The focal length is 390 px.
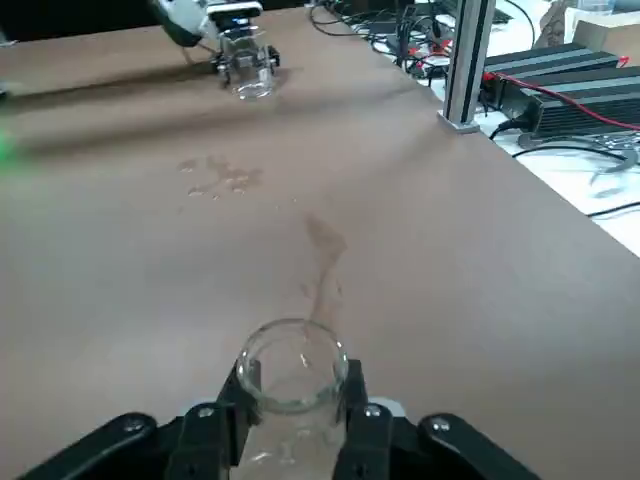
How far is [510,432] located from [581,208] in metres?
0.320

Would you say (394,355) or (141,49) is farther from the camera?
(141,49)

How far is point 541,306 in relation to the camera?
0.359 metres

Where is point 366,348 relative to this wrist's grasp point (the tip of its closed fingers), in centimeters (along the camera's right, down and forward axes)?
(4.8, 3.9, 18.2)

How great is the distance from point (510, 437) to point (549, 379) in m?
0.063

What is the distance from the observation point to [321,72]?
0.911 m

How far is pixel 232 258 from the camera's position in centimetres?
43.8

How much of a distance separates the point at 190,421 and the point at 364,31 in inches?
49.98

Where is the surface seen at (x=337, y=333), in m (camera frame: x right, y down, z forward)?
(0.015, 0.083, 0.352)

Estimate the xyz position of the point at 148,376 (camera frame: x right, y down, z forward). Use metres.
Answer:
(-0.149, 0.116, 0.331)

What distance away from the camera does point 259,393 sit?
0.424ft

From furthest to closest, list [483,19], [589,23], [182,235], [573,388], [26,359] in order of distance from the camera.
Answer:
[589,23]
[483,19]
[182,235]
[26,359]
[573,388]

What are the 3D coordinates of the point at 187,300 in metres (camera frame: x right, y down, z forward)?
(-0.136, 0.060, 0.394)

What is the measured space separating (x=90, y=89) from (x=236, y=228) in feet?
2.443

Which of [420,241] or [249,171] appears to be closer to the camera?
[420,241]

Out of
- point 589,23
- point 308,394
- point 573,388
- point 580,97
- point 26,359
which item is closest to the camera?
point 308,394

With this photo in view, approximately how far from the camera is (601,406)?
11.29 inches

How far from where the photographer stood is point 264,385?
0.151m

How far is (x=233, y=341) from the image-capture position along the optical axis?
353mm

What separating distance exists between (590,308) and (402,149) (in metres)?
0.343

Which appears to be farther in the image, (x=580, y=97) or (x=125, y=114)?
(x=125, y=114)

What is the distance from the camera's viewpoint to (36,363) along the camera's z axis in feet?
1.146

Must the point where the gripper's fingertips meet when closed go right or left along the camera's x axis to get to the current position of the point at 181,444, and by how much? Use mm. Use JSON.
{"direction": "left", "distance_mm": 24}

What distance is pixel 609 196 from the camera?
1.593 ft

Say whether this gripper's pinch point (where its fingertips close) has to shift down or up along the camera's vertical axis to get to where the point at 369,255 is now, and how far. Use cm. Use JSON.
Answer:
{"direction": "up", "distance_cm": 3.9}

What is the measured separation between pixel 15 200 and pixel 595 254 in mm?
761

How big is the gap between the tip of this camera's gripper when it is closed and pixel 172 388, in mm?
214
